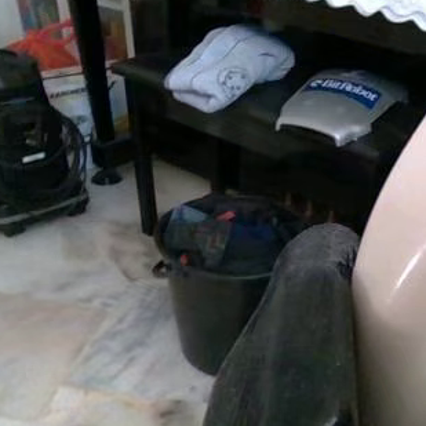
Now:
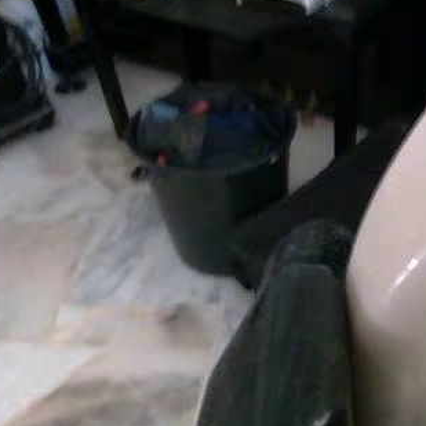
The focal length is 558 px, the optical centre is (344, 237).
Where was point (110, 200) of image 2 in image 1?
[126, 289]
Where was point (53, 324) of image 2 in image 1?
[48, 404]
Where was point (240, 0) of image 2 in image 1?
[278, 127]
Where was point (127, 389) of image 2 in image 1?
out of view
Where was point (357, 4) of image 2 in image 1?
[382, 145]
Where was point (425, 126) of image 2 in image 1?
on the gripper
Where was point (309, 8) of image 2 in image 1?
[339, 141]
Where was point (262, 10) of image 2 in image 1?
[295, 137]
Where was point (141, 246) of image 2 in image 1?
[148, 337]
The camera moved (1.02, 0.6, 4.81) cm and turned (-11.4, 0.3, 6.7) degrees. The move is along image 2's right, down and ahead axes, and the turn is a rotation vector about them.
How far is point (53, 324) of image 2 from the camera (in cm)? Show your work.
Match in image 1: (48, 404)
Lens distortion: too large to triangulate
Estimated depth ≈ 98.3 cm
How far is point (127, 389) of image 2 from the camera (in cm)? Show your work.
Match in image 1: out of view, so can't triangulate
Estimated depth ≈ 89.7 cm
